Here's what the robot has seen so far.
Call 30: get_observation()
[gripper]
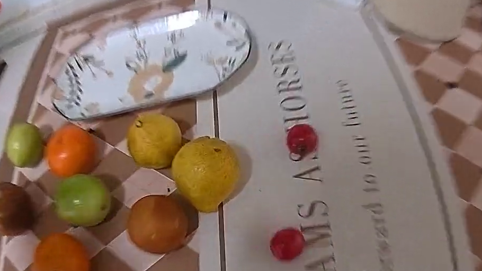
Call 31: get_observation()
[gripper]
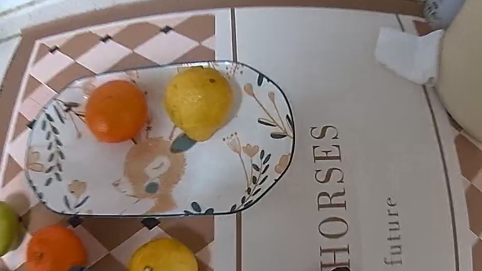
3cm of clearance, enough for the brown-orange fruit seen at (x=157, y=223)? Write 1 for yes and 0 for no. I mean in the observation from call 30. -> 0
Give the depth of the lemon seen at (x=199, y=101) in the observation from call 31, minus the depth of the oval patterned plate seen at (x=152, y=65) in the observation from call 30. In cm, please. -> -14.2cm
